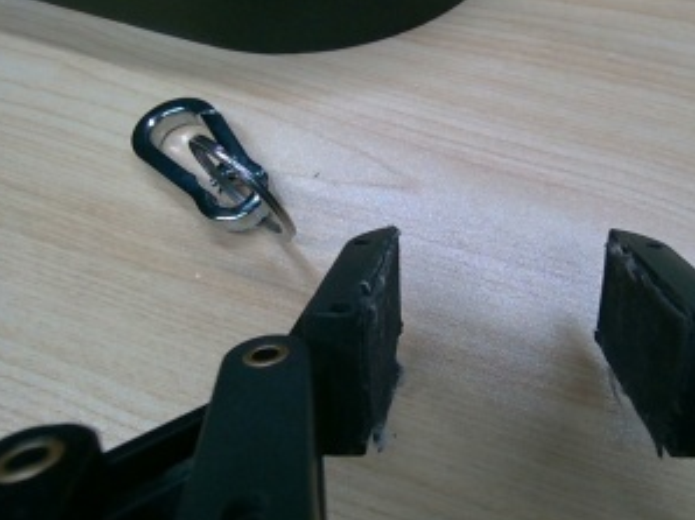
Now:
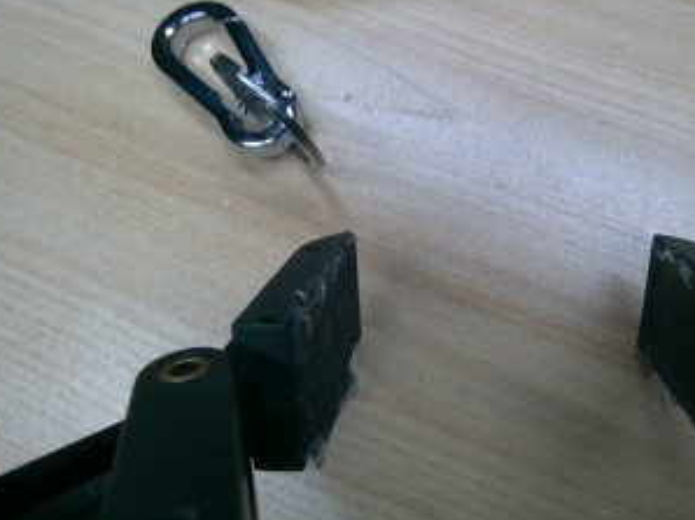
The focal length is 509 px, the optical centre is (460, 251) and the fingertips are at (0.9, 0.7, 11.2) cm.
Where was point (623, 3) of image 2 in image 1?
[559, 85]
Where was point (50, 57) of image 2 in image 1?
[32, 152]
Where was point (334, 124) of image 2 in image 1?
[303, 199]
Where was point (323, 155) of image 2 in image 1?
[294, 225]
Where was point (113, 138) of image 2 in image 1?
[89, 222]
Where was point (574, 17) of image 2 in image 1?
[518, 98]
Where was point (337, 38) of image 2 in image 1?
[305, 125]
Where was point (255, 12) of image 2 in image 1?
[230, 106]
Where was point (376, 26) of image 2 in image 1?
[341, 114]
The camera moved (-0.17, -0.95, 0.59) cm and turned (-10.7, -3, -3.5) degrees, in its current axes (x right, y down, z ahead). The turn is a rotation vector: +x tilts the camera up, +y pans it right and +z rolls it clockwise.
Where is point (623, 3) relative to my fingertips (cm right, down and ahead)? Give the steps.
Same point in image 1: (559, 85)
Lens distortion: small
Without the rotation = (559, 85) rotated by (10.7, 3, 3.5) degrees = (611, -23)
Parallax in y = -23 − 3 = -26 px
Pixels from centre = -23 − 251 = -274 px
Depth = (focal length × move down − pixels from centre × move ahead) ÷ parallax = (509 × (-0.95) − (-274) × 0.59) ÷ (-26) = (-483.55 − (-161.66)) ÷ (-26) = -321.89 ÷ (-26) = 12.4 cm
Right of the camera = (x − centre x) × depth ÷ focal length = (623 − 460) × 12.4 ÷ 509 = 4.0 cm
Down from the camera = (y − centre y) × depth ÷ focal length = (3 − 251) × 12.4 ÷ 509 = -6.0 cm
Offset = (right, down, depth) − fingertips = (4.0, -6.0, 12.4) − (0.9, 0.7, 11.2) = (3.1, -6.7, 1.2) cm
Would the fingertips close on that exact spot? no
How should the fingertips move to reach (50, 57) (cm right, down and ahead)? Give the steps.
Same point in image 1: (32, 152)
Lens distortion: small
Without the rotation = (32, 152) rotated by (10.7, 3, 3.5) degrees = (62, 29)
Parallax in y = 29 − 57 = -28 px
Pixels from centre = 29 − 251 = -222 px
Depth = (focal length × move down − pixels from centre × move ahead) ÷ parallax = (509 × (-0.95) − (-222) × 0.59) ÷ (-28) = (-483.55 − (-130.98)) ÷ (-28) = -352.57 ÷ (-28) = 12.6 cm
Right of the camera ≈ -10.3 cm
Down from the camera ≈ -4.9 cm
Offset = (right, down, depth) − fingertips = (-10.3, -4.9, 12.6) − (0.9, 0.7, 11.2) = (-11.2, -5.6, 1.4) cm
Would the fingertips close on that exact spot? no
